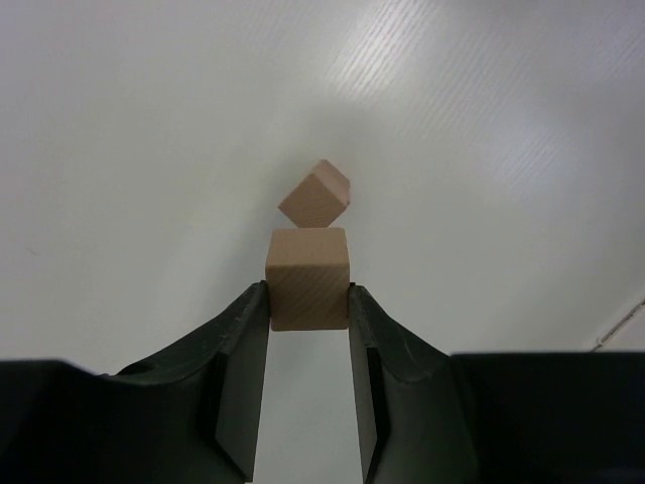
A grasp on the plain light-tan wood cube at (307, 259) requires a jaw opening of about 0.030 metres.
Judging by eye, the plain light-tan wood cube at (307, 259) is 0.145 metres from the camera.
